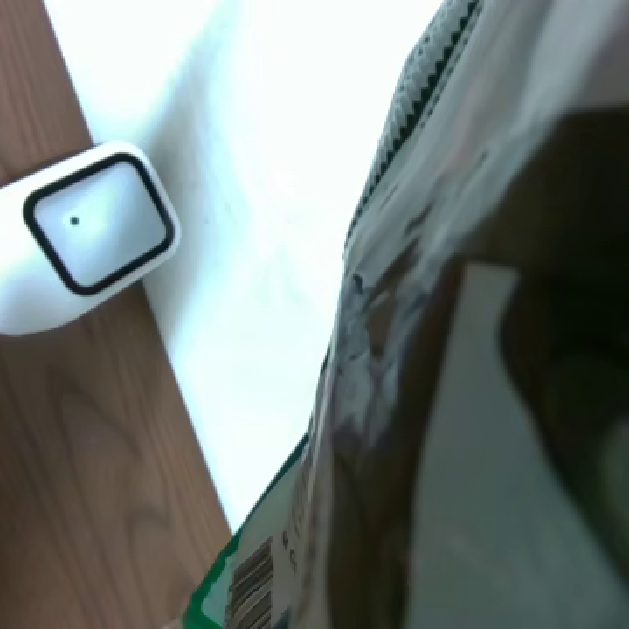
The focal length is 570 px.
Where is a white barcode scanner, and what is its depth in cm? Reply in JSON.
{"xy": [39, 247], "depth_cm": 33.7}
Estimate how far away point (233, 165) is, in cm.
41.6
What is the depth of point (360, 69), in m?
0.36
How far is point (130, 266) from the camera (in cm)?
38.2
